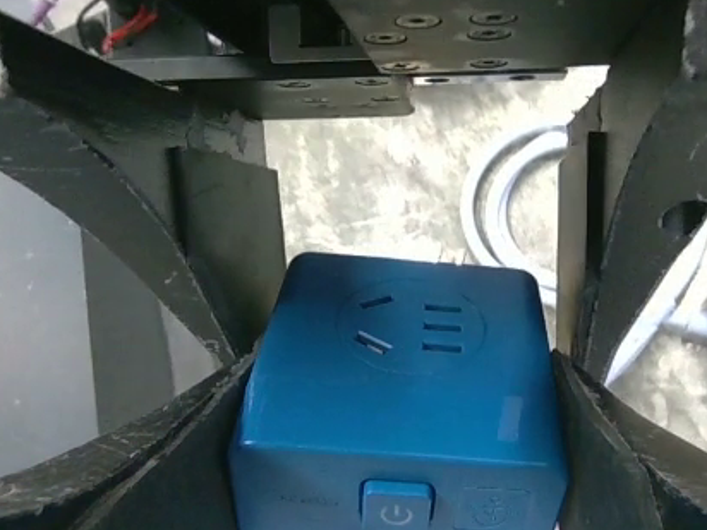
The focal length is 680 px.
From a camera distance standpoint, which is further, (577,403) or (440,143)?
(440,143)

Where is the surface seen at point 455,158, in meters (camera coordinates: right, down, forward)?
(0.057, -0.059, 0.376)

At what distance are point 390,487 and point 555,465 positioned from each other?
0.028m

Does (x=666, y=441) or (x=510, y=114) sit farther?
(x=510, y=114)

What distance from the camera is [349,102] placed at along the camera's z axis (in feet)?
0.493

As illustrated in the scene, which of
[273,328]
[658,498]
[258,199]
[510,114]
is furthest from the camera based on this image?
[510,114]

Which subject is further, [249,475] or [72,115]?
[249,475]

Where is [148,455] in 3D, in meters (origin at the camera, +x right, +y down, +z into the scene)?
(-0.028, 0.026, 0.094)

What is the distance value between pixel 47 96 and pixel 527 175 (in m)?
0.299

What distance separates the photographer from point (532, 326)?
0.455 feet

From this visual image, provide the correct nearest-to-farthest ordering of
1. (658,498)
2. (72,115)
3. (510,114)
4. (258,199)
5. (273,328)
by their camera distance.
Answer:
(658,498)
(72,115)
(273,328)
(258,199)
(510,114)

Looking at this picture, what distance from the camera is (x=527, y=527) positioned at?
0.118m

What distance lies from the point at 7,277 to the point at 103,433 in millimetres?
138

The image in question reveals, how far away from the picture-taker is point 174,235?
0.121m

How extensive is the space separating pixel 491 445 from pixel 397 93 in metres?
0.073

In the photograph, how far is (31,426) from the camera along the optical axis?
0.433 meters

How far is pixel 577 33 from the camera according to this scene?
0.311 feet

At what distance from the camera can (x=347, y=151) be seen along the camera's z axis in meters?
0.403

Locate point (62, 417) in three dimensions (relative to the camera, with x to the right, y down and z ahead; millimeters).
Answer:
(-175, 93, 426)

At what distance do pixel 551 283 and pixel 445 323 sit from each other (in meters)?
0.213

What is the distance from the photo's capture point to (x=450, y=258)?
361 mm

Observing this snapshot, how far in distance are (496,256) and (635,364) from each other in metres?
0.090

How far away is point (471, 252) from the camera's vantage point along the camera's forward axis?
1.175ft
